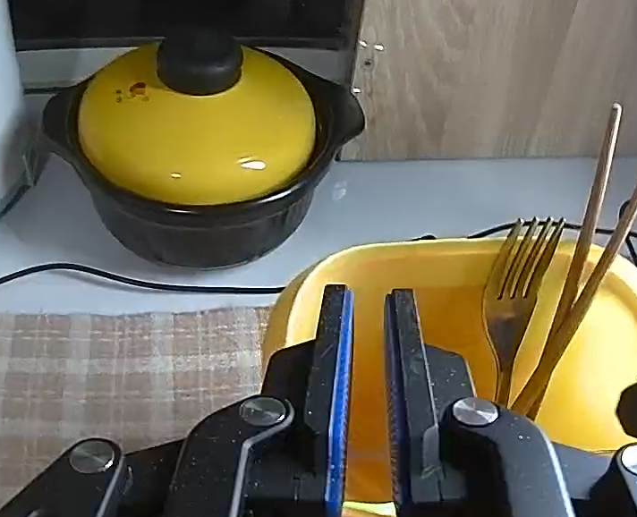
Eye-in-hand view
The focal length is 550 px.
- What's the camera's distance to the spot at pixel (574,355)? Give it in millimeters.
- Roughly 203 mm.
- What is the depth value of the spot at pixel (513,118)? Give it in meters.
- Maybe 0.423 m.
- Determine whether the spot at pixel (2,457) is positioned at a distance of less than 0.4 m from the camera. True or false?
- True.
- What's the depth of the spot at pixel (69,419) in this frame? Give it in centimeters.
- Around 26.1 cm.
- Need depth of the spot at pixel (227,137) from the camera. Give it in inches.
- Close to 11.1 in.
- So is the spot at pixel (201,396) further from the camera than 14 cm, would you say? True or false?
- True.
